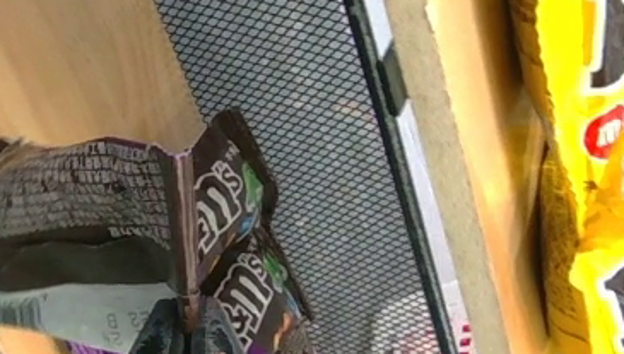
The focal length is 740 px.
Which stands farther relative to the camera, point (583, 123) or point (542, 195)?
point (542, 195)

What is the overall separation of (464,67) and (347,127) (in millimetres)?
392

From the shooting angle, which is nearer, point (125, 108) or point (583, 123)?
point (583, 123)

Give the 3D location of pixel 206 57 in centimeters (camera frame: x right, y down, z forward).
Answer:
(-5.6, -6.2, 38.3)

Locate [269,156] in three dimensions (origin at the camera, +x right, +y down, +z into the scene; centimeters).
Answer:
(-2.6, -1.1, 43.1)

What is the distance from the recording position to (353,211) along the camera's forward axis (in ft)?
1.738

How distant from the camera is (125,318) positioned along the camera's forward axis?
0.158m

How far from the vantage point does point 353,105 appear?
548mm

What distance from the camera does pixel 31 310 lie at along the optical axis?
0.555ft

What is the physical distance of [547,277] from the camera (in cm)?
18.1

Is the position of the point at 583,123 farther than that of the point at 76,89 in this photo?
No

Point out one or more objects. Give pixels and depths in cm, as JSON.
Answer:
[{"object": "dark brown candy bag", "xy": [79, 211], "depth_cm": 15.6}]

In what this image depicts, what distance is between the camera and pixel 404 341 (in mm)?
528

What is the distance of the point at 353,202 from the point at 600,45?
37.8cm

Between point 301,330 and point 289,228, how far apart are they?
0.106 meters

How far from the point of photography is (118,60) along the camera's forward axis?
0.940 feet

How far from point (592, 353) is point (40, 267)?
0.421ft

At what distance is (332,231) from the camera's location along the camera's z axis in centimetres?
49.5
